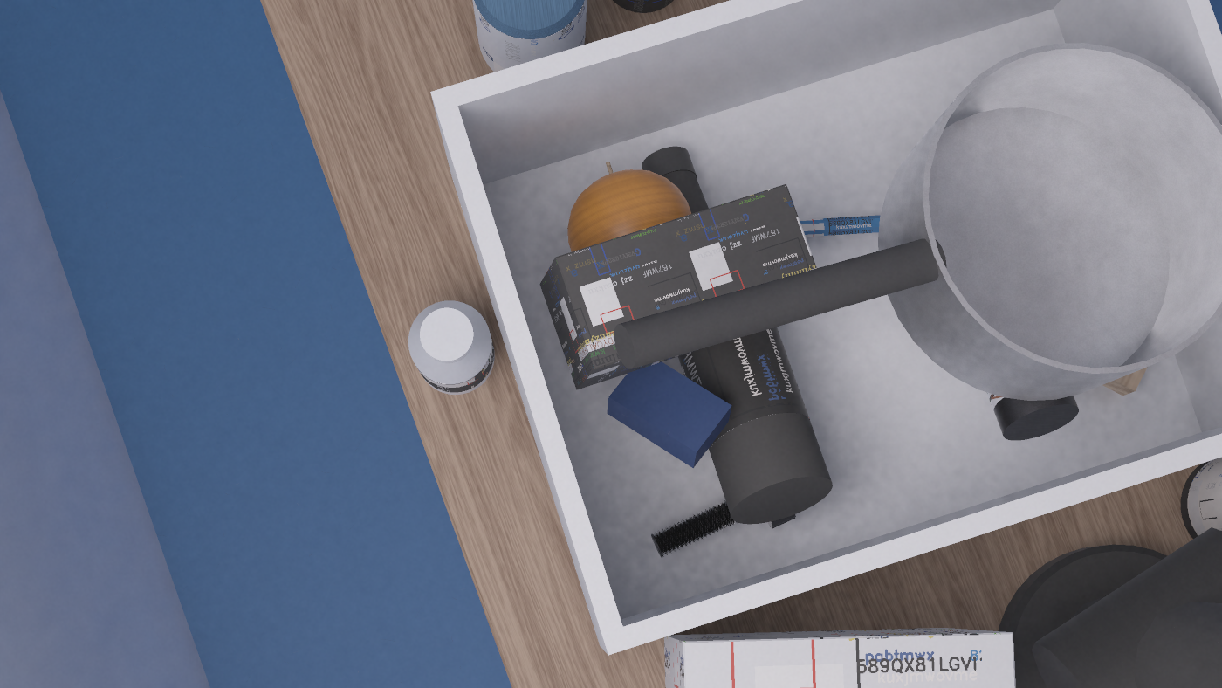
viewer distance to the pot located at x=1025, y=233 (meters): 1.151
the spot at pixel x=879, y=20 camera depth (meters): 1.207
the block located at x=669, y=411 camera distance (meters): 1.176
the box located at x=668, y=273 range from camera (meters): 1.123
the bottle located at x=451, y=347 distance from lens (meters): 1.192
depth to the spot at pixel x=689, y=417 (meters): 1.175
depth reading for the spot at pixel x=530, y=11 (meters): 1.200
